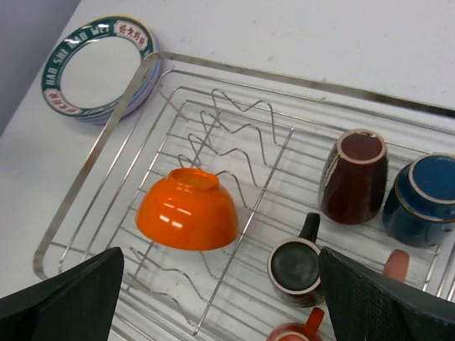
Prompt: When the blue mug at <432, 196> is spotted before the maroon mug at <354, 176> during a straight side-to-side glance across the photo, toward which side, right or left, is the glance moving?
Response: Left.

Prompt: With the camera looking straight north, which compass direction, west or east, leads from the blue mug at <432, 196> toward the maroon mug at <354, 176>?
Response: West.

